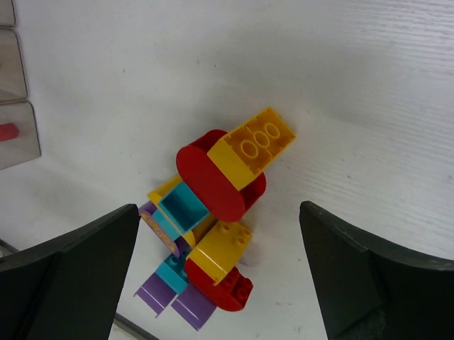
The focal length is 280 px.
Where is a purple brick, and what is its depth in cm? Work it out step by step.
Location: (194, 307)
Edge pixels: (180, 294), (207, 319)
Size in the image = √((207 − 180)² + (319 − 294)²) = 37 px
Actual size ≈ 3.0 cm
Depth = focal length × actual size / size in the image = 280 × 3.0 / 37 = 22.7 cm
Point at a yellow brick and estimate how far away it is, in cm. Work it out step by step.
Location: (220, 251)
Edge pixels: (203, 269), (243, 224)
Size in the image = √((243 − 203)² + (269 − 224)²) = 60 px
Actual size ≈ 5.0 cm
Depth = focal length × actual size / size in the image = 280 × 5.0 / 60 = 23.3 cm
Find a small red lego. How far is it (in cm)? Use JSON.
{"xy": [229, 295], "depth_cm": 23.3}
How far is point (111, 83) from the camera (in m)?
0.27
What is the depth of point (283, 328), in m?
0.29
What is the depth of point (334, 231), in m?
0.10
